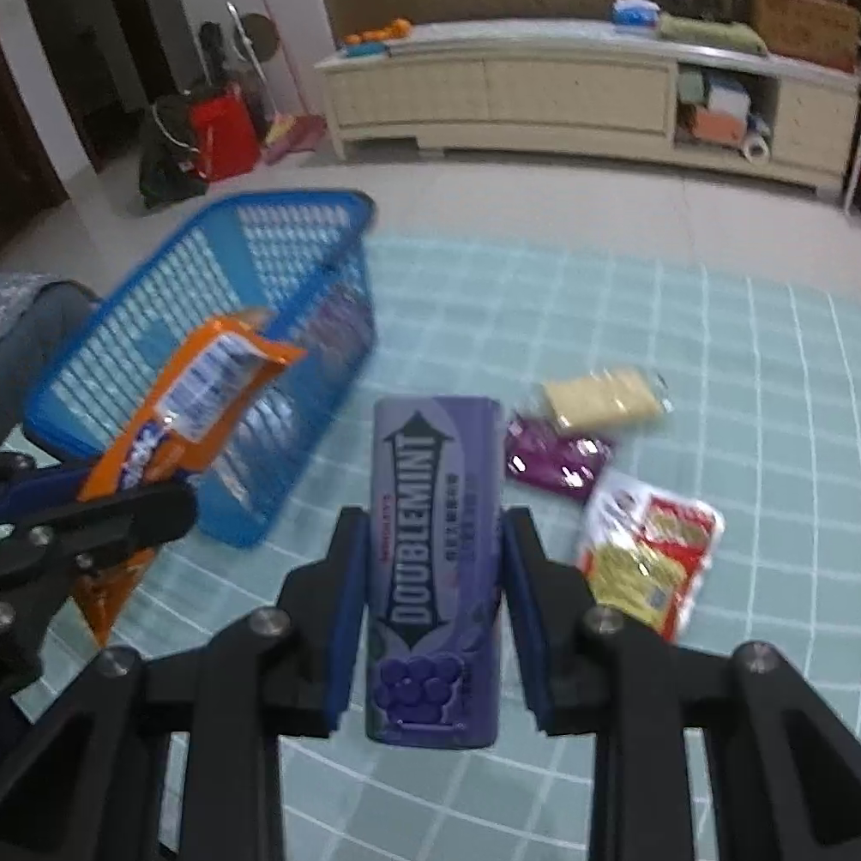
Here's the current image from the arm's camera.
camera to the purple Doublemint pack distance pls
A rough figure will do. 10 cm
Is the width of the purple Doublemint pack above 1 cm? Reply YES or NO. YES
